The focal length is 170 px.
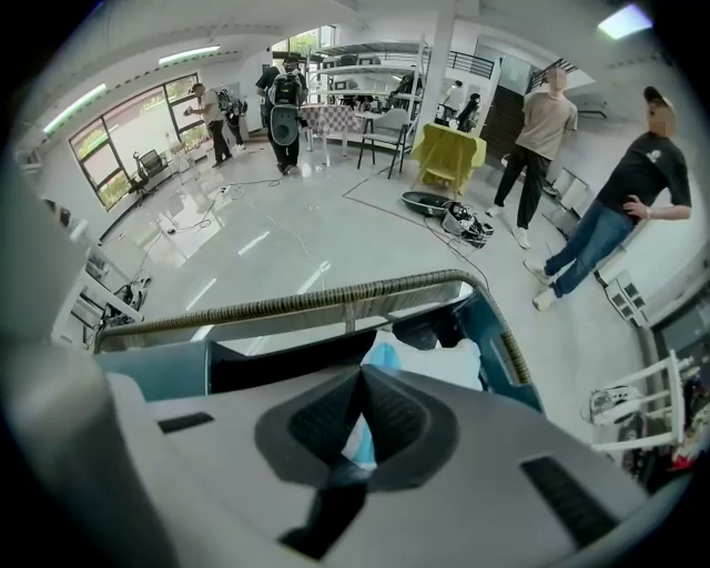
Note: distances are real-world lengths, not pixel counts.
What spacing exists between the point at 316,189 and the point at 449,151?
1.427m

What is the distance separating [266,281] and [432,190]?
191.5 cm

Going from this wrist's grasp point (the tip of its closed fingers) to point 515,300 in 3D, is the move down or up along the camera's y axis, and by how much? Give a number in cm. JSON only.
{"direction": "down", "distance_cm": 8.2}

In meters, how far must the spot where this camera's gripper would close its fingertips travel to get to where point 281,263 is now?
1.039

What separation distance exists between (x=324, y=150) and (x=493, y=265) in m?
2.402

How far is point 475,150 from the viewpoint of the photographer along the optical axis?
1.023 metres

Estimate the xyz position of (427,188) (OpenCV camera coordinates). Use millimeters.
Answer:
(776, -1092, 1737)

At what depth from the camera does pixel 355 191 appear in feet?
5.091

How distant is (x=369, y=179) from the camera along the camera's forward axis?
68.74 inches

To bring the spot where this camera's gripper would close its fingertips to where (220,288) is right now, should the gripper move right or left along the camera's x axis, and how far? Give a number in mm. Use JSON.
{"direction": "left", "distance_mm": 880}

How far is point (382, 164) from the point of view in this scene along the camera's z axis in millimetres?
2074

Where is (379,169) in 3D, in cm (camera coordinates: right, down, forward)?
(24.6, -148.1, 196.3)

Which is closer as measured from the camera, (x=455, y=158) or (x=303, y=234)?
(x=303, y=234)

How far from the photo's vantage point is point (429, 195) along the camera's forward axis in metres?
1.396

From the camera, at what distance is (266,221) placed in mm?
1236

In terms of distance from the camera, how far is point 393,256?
108.3 centimetres

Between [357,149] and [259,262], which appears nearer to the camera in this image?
[259,262]

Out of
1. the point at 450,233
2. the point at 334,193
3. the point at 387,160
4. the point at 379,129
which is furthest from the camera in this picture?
the point at 387,160

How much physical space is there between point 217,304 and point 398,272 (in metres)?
1.118

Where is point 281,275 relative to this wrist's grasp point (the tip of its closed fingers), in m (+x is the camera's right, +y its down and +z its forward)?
(-0.476, -0.086, 0.845)

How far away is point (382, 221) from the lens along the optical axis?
129.2cm

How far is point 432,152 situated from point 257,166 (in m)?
2.387

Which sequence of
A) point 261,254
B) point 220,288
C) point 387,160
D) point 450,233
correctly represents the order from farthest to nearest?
1. point 387,160
2. point 450,233
3. point 261,254
4. point 220,288

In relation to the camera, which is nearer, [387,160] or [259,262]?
[259,262]

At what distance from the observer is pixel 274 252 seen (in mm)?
1049

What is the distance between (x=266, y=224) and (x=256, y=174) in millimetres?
1316

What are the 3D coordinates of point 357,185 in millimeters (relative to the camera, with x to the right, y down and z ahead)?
(-37, -1010, 1629)
